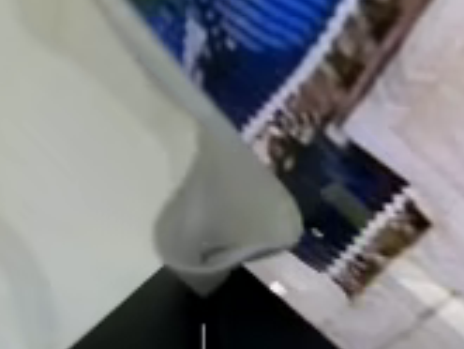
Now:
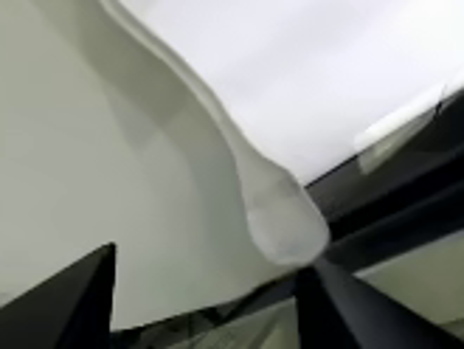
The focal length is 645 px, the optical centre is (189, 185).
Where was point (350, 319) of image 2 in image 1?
on the gripper
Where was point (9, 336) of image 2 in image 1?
on the gripper
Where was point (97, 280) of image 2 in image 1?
on the gripper
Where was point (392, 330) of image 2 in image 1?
on the gripper
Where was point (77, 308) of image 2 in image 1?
on the gripper
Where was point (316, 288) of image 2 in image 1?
on the gripper
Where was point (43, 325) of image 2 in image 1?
on the gripper
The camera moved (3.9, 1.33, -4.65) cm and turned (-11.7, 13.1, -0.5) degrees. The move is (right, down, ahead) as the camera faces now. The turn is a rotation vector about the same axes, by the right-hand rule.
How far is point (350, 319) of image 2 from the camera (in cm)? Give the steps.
In image 1: it moves with the camera, so can't triangulate
Depth ≈ 12.3 cm
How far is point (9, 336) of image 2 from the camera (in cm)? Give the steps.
In image 1: it moves with the camera, so can't triangulate
Depth ≈ 11.2 cm
